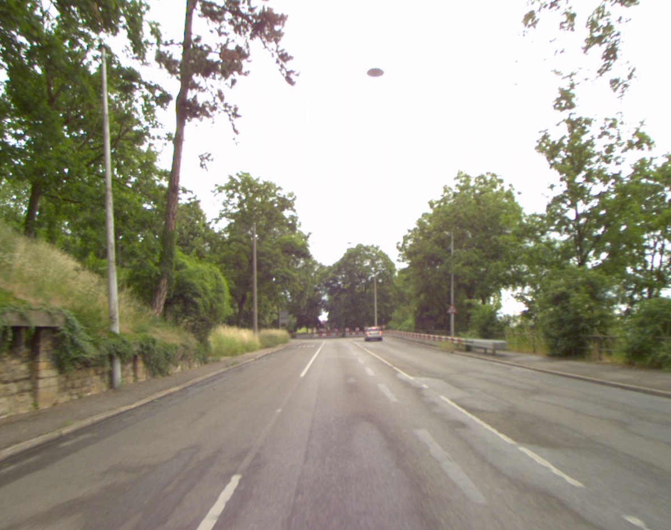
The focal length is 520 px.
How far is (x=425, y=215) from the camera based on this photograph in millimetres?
51843

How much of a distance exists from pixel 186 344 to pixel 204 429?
11.6 metres

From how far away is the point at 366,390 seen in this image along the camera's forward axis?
13.0 m

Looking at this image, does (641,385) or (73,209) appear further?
(73,209)

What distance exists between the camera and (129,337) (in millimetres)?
14865

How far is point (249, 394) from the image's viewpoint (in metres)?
13.1

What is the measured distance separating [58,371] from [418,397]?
775cm

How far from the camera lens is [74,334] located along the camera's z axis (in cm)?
1059

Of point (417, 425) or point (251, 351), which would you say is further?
point (251, 351)

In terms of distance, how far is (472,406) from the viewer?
10.2 metres

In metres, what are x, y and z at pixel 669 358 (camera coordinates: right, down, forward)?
(9.01, 2.57, 13.88)

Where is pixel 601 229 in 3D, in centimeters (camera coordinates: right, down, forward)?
(1192, -147, 2378)

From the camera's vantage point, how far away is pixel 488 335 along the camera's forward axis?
30.5m

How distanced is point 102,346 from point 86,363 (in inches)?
57.9

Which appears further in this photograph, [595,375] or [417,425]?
[595,375]

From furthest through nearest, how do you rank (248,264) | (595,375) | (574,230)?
(248,264) → (574,230) → (595,375)

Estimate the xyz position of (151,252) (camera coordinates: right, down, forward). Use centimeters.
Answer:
(-699, -40, 1974)

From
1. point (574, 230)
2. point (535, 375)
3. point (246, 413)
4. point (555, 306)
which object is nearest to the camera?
point (246, 413)

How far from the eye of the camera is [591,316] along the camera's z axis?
62.1ft

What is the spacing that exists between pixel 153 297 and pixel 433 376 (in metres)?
14.5

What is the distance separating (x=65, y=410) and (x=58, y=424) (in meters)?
1.58

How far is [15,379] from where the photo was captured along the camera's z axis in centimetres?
927

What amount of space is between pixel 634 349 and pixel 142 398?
13914 mm
